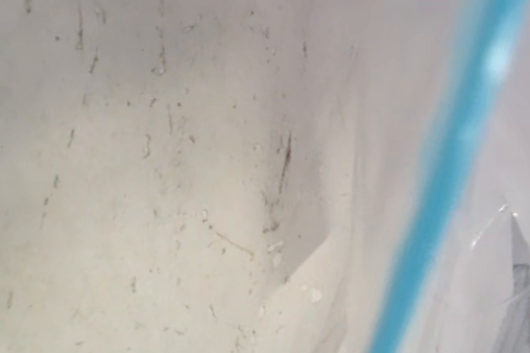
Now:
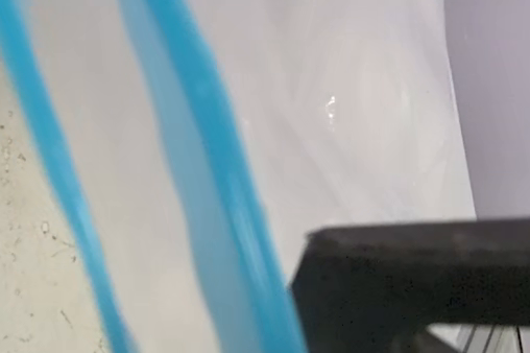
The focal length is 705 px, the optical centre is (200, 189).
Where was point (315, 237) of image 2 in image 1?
moved
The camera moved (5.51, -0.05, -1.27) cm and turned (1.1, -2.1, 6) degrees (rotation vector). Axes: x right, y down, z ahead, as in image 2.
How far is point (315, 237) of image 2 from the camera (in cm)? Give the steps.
Match in image 1: it moved, so can't triangulate
Depth by eye ≈ 8.0 cm
